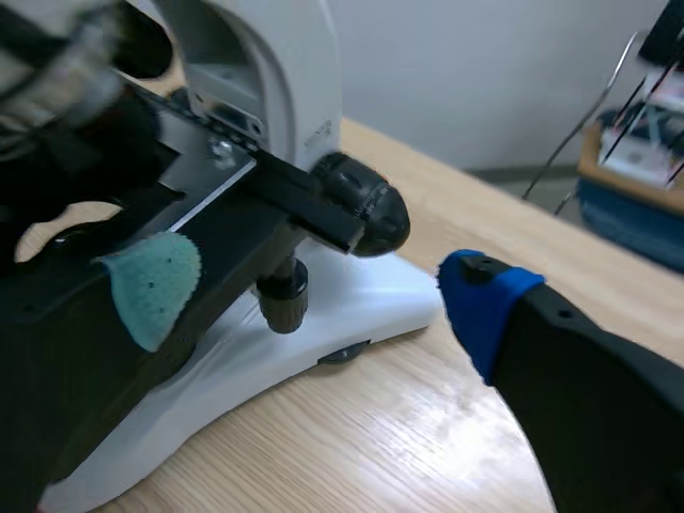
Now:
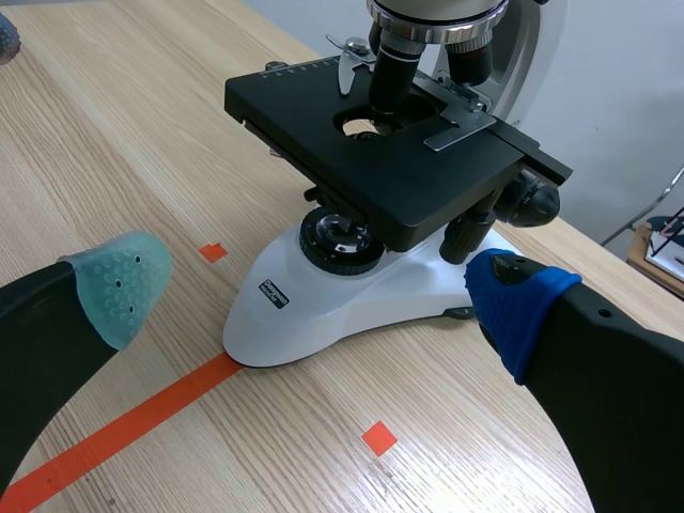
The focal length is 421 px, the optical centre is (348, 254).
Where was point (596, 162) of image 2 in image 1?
[535, 66]
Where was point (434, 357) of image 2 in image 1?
[317, 418]
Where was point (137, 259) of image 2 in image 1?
out of view
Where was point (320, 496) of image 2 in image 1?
out of view
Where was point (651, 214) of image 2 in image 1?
[600, 109]
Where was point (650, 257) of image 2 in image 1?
[603, 161]
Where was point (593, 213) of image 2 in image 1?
[542, 120]
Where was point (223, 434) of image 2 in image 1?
out of view
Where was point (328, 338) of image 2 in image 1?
[158, 456]
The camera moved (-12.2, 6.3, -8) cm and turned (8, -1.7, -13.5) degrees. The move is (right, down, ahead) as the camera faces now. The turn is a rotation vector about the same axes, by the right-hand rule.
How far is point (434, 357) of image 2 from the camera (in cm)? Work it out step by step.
In image 1: (317, 418)
Lens distortion: small
Without the rotation = (317, 418) rotated by (-8, 1.7, 13.5) degrees = (281, 477)
Shift in x = 281 − 434 = -153 px
Pixels from centre = 281 − 348 = -67 px
Depth = (focal length × move right − pixels from centre × move ahead) / shift = (421 × (-12.2) − (-67) × (-8)) / (-153) = (-5136.2 − 536) / (-153) = -5672.2 / (-153) = 37.1 cm
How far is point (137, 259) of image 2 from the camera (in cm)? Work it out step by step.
In image 1: out of view, so can't triangulate
Depth by eye ≈ 10.4 cm
